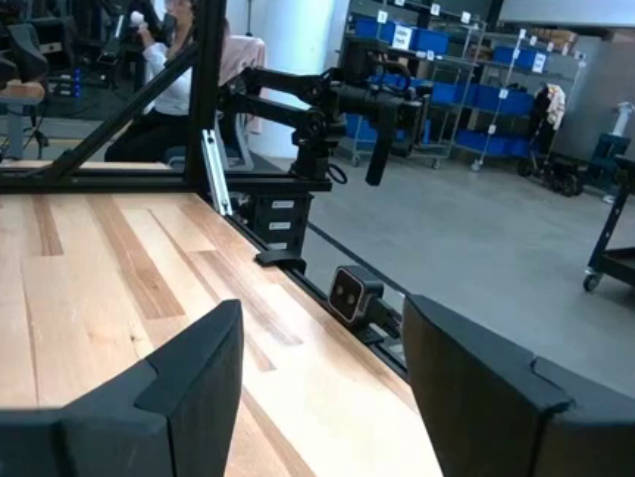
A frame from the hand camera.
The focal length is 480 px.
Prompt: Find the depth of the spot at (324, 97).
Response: 34.7 inches

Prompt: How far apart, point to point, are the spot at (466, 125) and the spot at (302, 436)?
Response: 215.0 inches

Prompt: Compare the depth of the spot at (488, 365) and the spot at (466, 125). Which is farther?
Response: the spot at (466, 125)

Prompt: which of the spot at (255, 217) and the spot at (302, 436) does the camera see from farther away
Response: the spot at (255, 217)

